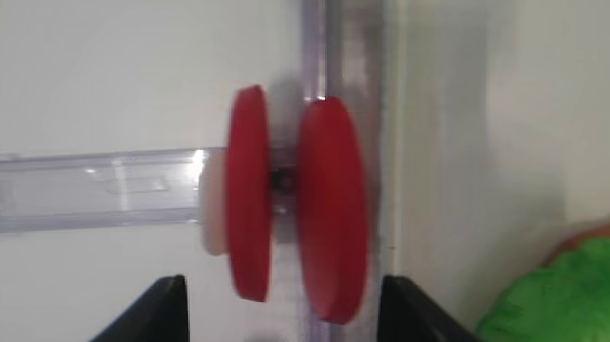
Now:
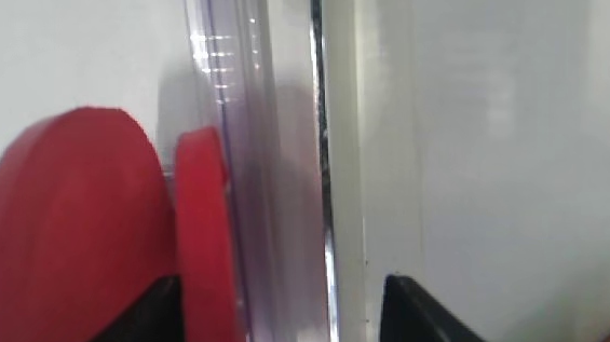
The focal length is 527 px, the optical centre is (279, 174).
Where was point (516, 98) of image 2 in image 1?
[490, 97]
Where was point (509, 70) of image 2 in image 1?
[485, 80]
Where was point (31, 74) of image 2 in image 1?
[182, 79]
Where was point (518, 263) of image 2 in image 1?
[494, 205]
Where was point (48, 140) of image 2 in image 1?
[251, 95]
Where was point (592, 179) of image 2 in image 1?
[537, 148]
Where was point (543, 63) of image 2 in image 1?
[505, 76]
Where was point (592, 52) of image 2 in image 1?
[533, 70]
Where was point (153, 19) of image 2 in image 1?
[267, 46]
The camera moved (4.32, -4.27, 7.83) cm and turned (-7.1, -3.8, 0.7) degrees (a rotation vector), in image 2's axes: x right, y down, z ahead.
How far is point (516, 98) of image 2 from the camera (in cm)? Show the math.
In image 1: (490, 97)
Lens distortion: small
With the camera's turn undone = (490, 97) rotated by (7.1, 3.8, -0.7) degrees = (537, 22)
Parallax in y = 22 - 98 = -76 px
Pixels from centre = 22 - 174 = -152 px
Depth = (focal length · move down - pixels from centre · move ahead) / parallax = (527 · (-4.27) - (-152) · 7.83) / (-76) = (-2250.29 - (-1190.16)) / (-76) = -1060.13 / (-76) = 13.9 cm
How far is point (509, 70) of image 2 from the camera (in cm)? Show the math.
In image 1: (485, 80)
Lens distortion: small
With the camera's turn undone = (485, 80) rotated by (7.1, 3.8, -0.7) degrees = (532, 4)
Parallax in y = 4 - 70 = -66 px
Pixels from centre = 4 - 174 = -170 px
Depth = (focal length · move down - pixels from centre · move ahead) / parallax = (527 · (-4.27) - (-170) · 7.83) / (-66) = (-2250.29 - (-1331.1)) / (-66) = -919.19 / (-66) = 13.9 cm
